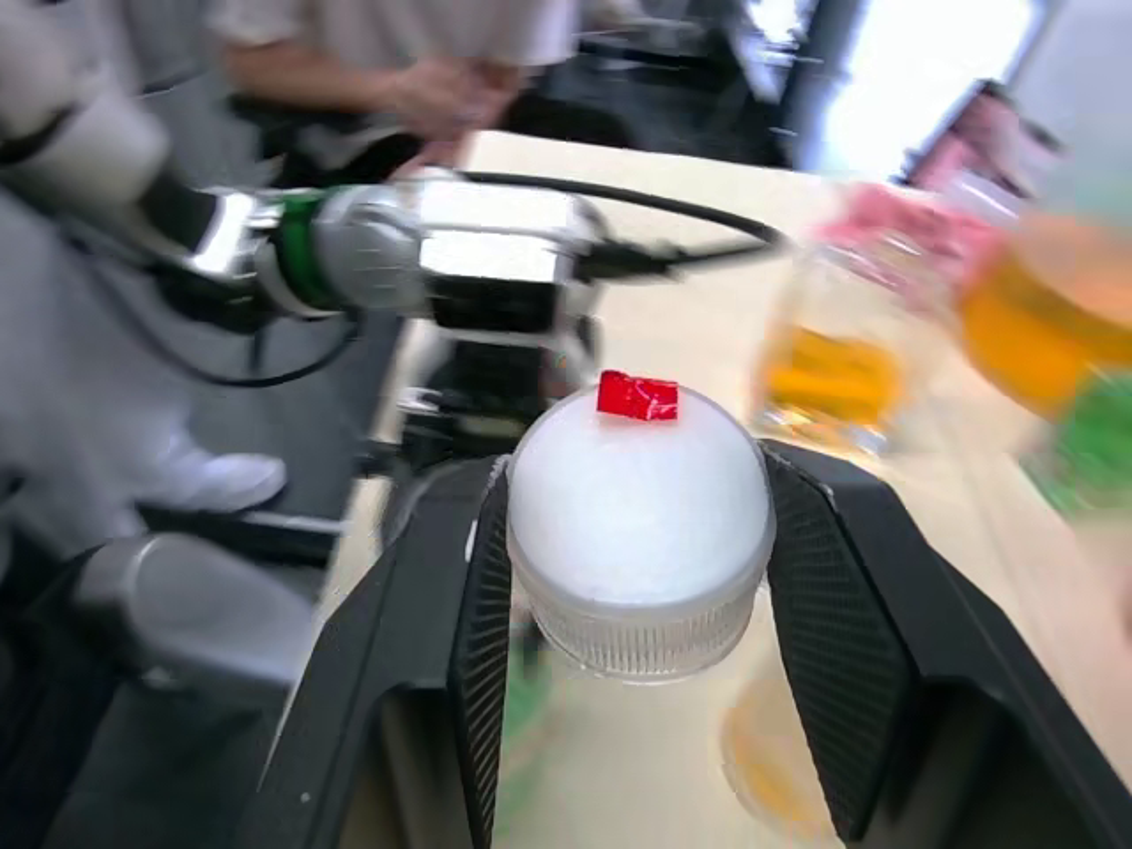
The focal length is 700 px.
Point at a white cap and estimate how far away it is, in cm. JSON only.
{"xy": [639, 520], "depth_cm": 9.0}
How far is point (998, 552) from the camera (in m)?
0.416
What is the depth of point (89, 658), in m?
0.464
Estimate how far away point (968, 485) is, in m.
0.452
